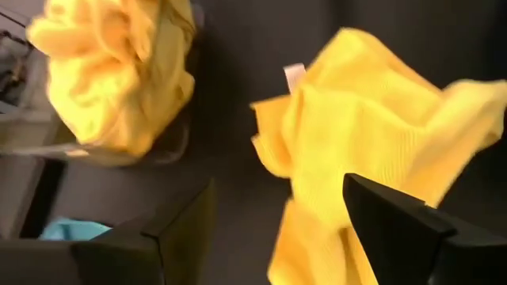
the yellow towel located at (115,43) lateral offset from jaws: 12.7 centimetres to the left.
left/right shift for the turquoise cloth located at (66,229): 23.1 centimetres to the left.
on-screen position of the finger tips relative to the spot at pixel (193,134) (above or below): Below.
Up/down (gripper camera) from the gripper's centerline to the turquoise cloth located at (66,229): Down.
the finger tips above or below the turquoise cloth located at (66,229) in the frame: Above.
